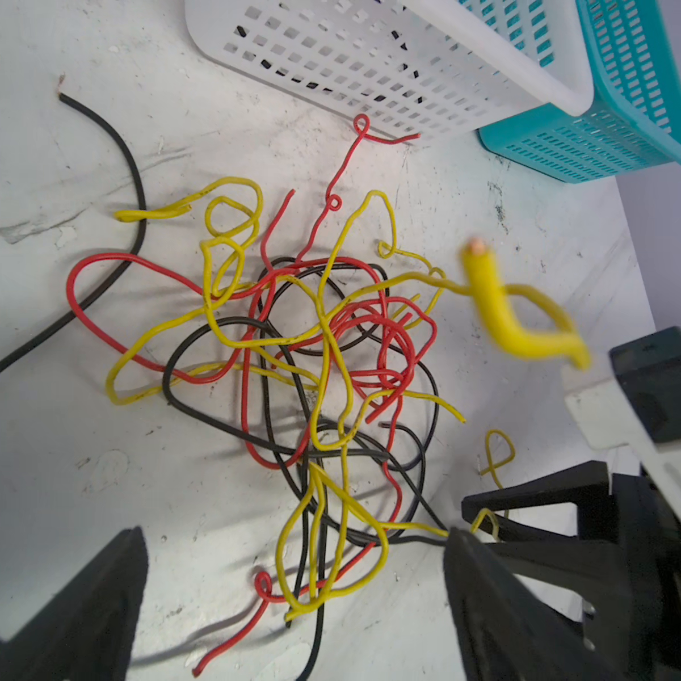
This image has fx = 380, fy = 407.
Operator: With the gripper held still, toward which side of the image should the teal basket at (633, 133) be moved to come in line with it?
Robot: left
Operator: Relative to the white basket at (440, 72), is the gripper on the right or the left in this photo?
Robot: left
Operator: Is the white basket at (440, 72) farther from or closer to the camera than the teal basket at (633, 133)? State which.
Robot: closer
